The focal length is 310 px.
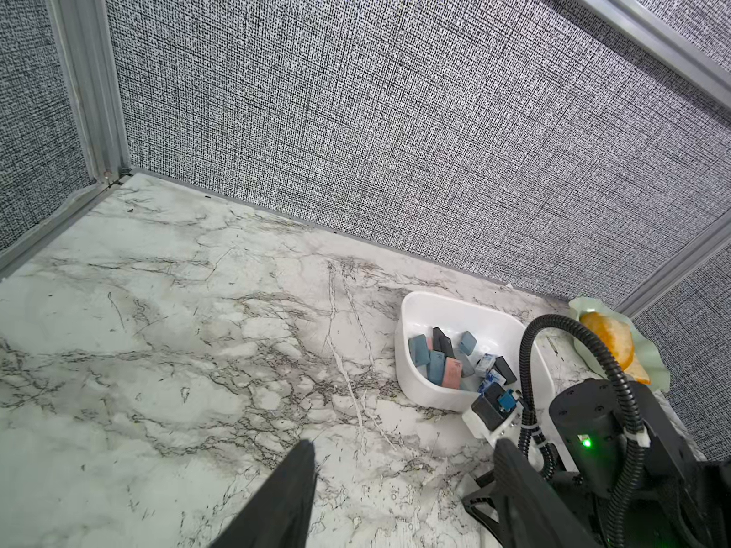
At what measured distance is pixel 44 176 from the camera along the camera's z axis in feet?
1.505

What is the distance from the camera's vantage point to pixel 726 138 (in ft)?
1.707

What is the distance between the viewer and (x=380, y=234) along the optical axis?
0.661 meters

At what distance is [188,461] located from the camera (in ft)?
0.988

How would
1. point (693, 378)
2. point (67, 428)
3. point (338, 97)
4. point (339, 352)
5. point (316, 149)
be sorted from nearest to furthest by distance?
point (67, 428)
point (339, 352)
point (338, 97)
point (316, 149)
point (693, 378)

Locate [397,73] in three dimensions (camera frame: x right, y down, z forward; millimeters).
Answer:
(55, -299, 490)

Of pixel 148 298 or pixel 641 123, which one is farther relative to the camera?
pixel 641 123

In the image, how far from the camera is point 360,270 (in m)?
0.560

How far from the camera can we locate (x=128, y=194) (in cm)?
50.6

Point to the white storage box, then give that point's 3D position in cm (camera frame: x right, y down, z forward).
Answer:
[453, 304], at (14.7, 4.7, 48.8)

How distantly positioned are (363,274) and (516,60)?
410mm

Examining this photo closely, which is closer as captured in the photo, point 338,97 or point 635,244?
point 338,97

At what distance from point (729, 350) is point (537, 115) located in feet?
2.039

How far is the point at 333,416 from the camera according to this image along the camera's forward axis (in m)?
0.365

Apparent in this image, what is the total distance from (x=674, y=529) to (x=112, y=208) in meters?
0.675

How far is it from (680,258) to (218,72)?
104.3cm

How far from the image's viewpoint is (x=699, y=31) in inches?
16.67

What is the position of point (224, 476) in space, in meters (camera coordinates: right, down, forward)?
(-0.130, 0.178, 0.300)
